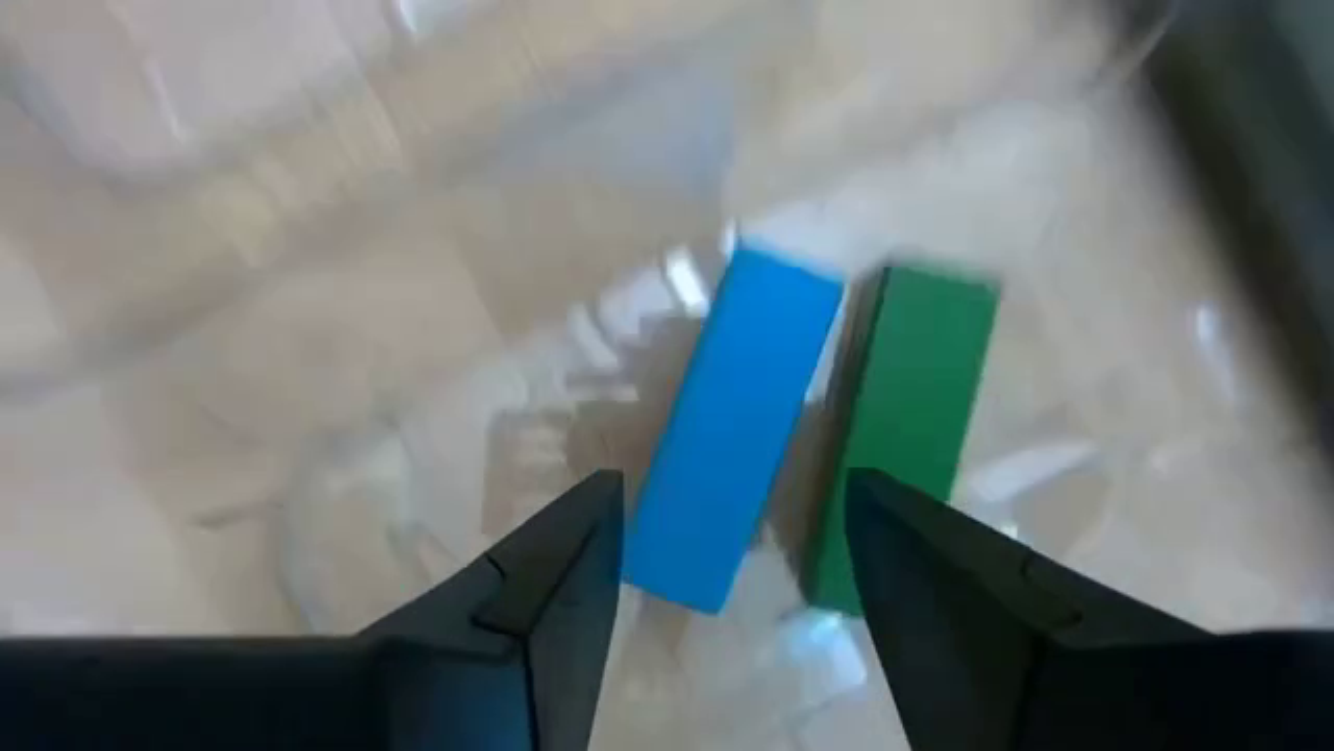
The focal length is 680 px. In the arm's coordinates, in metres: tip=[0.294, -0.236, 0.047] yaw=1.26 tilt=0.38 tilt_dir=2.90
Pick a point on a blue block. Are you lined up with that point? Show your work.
Blue block: pixel (734, 426)
Where the gripper would land: (729, 471)
Error right in the image ≈ 0.001 m
Error up in the image ≈ 0.010 m
Image right, in the arm's axes = (cos(yaw), sin(yaw)) = (cos(1.26), sin(1.26)) = (0.306, 0.952)
Image up, in the arm's axes = (-sin(yaw), cos(yaw)) = (-0.952, 0.306)
Move = error right * image right + error up * image up = 0.001 * (0.306, 0.952) + 0.010 * (-0.952, 0.306) = (-0.009, 0.004) m
Goal = tip + move = (0.294, -0.236) + (-0.009, 0.004) = (0.285, -0.232) m
Distance to move = sqrt((-0.009)^2 + 0.004^2) = 0.010 m
Lined up (within 0.02 m)? 0.010 < 0.02, so yes
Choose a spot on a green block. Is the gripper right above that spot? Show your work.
Green block: pixel (905, 426)
Where the gripper would land: (729, 471)
Error right in the image ≈ 0.037 m
Error up in the image ≈ 0.010 m
Image right, in the arm's axes = (cos(yaw), sin(yaw)) = (cos(1.26), sin(1.26)) = (0.306, 0.952)
Image up, in the arm's axes = (-sin(yaw), cos(yaw)) = (-0.952, 0.306)
Move = error right * image right + error up * image up = 0.037 * (0.306, 0.952) + 0.010 * (-0.952, 0.306) = (0.002, 0.038) m
Goal = tip + move = (0.294, -0.236) + (0.002, 0.038) = (0.296, -0.198) m
Distance to move = sqrt(0.002^2 + 0.038^2) = 0.038 m
Lined up (within 0.02 m)? 0.038 >= 0.02, so no
